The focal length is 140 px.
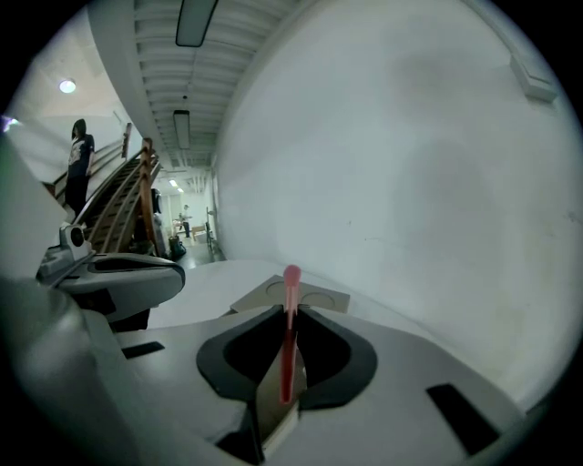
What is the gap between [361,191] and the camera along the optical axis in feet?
1.122

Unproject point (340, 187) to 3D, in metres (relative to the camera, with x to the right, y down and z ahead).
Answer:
(0.158, -0.148, 0.394)

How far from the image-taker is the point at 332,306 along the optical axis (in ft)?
0.984

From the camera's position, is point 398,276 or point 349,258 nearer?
point 398,276

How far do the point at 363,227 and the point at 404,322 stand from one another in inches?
11.13

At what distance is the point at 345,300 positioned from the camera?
0.312m

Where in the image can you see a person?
(80, 154)

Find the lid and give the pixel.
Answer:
[313, 294]

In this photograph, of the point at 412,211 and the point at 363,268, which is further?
the point at 363,268

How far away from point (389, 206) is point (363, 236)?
0.105 meters

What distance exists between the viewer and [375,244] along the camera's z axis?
325 millimetres

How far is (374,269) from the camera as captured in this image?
334 millimetres

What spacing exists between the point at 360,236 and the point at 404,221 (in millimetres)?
125

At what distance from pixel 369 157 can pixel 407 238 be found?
0.758 feet

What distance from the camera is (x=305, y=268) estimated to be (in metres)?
0.589

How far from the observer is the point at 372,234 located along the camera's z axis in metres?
0.332

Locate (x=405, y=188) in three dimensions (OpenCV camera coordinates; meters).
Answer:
(0.269, -0.107, 0.250)

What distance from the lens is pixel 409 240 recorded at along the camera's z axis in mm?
256
